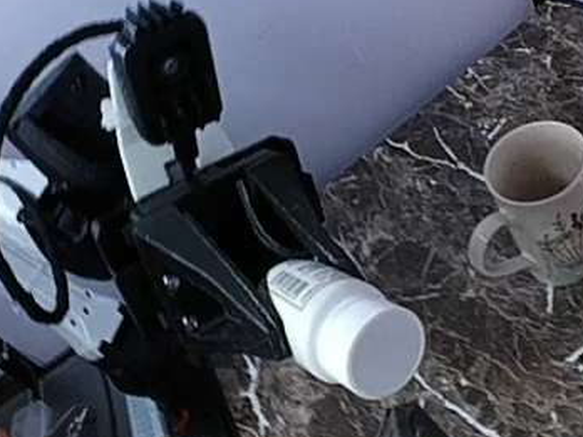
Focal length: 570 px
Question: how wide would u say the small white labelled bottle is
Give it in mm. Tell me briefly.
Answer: Roughly 33 mm.

